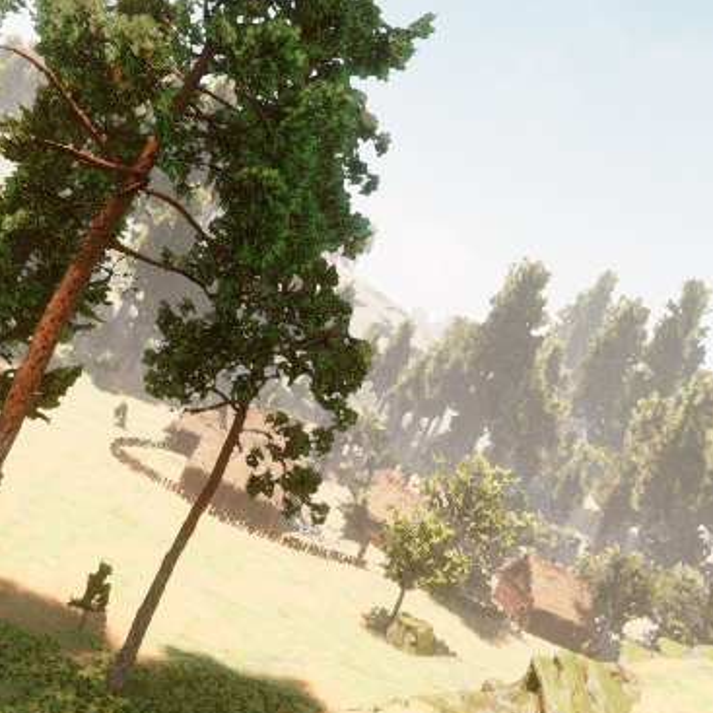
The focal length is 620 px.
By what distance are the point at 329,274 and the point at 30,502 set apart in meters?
37.0

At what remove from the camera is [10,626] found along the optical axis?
31.7 m

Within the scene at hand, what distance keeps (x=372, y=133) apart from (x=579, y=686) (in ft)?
90.2

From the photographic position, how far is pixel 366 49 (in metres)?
20.8

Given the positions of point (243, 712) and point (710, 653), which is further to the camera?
point (710, 653)

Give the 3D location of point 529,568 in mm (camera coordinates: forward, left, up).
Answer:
(84642, -20480, -25320)

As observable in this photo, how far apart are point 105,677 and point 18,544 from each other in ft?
50.4

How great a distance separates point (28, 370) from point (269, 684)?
2402cm

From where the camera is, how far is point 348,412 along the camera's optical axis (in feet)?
87.5

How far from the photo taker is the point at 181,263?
89.3ft

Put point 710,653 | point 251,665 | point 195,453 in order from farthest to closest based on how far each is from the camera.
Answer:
1. point 195,453
2. point 710,653
3. point 251,665

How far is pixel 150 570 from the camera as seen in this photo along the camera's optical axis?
47.5m

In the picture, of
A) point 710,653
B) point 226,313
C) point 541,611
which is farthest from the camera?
point 541,611

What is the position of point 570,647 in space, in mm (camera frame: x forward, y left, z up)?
(83466, -24478, -33780)

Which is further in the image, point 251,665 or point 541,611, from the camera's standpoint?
point 541,611

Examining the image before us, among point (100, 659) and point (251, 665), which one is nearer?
point (100, 659)

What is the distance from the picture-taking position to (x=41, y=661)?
1165 inches

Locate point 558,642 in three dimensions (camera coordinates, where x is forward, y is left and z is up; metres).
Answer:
(83.12, -23.08, -33.07)

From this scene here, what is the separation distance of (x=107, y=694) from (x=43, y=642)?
5.07 m

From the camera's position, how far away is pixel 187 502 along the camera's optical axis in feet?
207

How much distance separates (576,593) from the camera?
85.2 metres

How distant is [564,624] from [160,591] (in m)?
65.5

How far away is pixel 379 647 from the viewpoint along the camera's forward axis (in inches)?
1978
